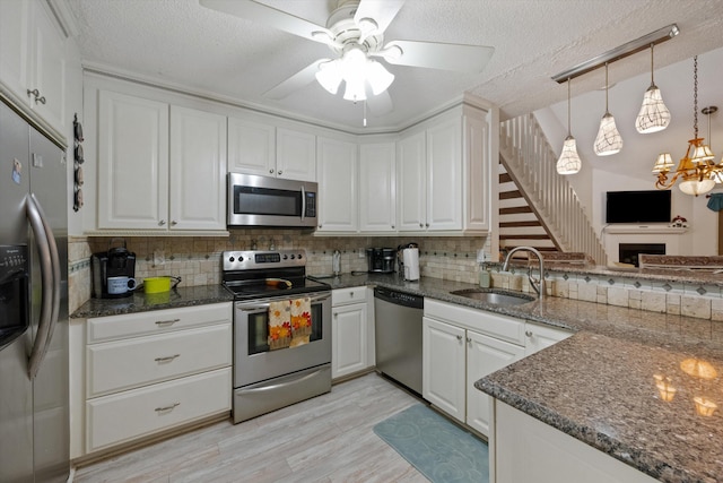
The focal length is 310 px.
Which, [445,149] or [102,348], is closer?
[102,348]

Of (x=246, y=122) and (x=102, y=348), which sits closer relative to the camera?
(x=102, y=348)

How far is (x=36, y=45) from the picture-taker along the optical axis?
1.21 meters

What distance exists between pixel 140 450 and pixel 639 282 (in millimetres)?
3040

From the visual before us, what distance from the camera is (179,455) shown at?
1.79 m

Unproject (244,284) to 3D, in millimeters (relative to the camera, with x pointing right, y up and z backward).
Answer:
(-988, -363, -2584)

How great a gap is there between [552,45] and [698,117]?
4.40m

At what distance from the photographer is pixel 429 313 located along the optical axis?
7.27 ft

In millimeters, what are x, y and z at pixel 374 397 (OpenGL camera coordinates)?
(102, -1226, -2406)

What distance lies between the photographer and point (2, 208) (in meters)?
0.96

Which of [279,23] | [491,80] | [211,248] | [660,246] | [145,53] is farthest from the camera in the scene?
[660,246]

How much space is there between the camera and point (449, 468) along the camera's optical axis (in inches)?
66.3

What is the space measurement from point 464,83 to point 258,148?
1644mm

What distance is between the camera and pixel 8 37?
40.1 inches

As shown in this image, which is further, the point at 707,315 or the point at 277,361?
the point at 277,361

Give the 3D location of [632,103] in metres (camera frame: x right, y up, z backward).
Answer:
(3.56, 1.81, -4.02)

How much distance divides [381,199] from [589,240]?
365 centimetres

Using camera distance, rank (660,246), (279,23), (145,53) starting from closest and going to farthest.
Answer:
(279,23) < (145,53) < (660,246)

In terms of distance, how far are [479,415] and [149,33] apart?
287 centimetres

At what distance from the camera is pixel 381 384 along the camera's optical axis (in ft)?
8.60

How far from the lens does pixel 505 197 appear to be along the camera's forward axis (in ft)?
13.1

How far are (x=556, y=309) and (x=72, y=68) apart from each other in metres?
2.96

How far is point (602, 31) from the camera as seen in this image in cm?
160
